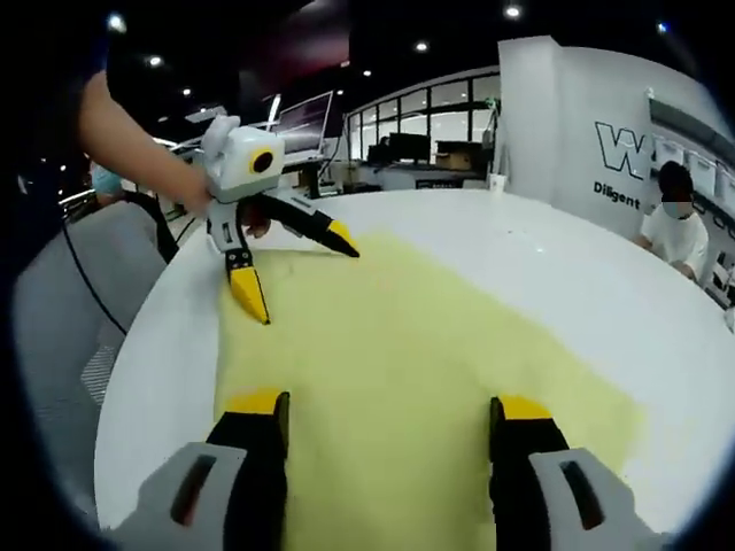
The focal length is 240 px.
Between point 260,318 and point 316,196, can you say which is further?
point 316,196

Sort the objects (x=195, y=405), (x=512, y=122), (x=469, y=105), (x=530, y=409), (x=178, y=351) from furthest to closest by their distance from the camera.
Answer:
(x=469, y=105), (x=512, y=122), (x=178, y=351), (x=195, y=405), (x=530, y=409)

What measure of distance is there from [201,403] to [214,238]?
15.0 cm

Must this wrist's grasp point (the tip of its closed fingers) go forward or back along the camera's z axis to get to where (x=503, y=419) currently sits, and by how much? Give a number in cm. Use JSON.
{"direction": "back", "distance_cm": 4.5}

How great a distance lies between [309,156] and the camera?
68.4cm

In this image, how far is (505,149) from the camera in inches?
80.53

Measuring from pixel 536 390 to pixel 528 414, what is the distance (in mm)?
52

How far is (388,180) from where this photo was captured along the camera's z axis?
242.4 cm

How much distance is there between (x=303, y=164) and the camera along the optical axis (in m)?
0.682

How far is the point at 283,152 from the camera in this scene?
207 mm

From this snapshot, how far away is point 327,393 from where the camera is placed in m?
0.127

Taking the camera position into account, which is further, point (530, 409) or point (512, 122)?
point (512, 122)

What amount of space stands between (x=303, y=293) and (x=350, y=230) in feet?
0.684

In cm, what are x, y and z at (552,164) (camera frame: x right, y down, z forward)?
(174.0, -127.5, 177.0)

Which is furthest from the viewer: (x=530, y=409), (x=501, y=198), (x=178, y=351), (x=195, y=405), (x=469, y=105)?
(x=469, y=105)

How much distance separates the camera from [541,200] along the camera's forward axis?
203.0cm

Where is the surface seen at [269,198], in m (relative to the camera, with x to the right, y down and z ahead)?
(-0.127, -0.105, 0.241)

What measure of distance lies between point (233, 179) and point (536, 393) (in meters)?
0.296

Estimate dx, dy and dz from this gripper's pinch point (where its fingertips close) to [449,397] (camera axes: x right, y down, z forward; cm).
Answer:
(2.7, 0.6, -0.3)

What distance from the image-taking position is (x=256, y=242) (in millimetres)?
368

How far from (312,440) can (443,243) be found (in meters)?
0.306

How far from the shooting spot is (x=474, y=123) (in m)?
3.081

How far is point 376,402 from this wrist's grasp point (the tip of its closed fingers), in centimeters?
1.6

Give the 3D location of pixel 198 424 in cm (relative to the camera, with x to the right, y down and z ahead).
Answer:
(-10.9, 8.0, 9.7)

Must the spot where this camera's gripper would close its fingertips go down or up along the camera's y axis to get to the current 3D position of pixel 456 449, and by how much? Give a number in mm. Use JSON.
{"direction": "down", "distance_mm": 23}

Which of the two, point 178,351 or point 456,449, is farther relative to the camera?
point 178,351

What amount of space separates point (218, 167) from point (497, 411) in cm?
28.2
